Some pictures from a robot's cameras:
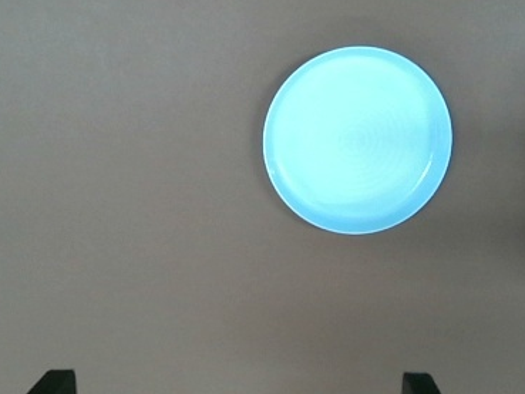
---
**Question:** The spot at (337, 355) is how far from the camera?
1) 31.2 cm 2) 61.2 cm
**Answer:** 2

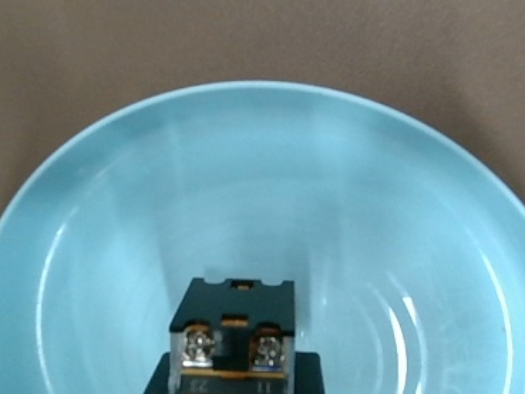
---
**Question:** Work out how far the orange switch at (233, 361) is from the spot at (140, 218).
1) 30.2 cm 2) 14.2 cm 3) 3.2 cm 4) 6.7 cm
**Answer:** 4

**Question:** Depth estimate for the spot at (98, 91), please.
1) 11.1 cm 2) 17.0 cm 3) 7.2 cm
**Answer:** 2

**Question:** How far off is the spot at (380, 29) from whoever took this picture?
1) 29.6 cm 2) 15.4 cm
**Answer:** 2

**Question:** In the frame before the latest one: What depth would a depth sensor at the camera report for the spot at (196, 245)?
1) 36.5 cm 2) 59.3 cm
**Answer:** 2

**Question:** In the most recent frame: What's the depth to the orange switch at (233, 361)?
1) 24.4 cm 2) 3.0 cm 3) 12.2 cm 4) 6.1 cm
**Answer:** 3

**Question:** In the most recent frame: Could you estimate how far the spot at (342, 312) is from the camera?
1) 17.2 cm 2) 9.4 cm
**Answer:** 1

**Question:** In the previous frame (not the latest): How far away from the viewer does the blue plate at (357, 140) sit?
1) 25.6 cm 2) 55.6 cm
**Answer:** 2

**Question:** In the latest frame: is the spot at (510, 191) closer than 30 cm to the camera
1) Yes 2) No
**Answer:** 1

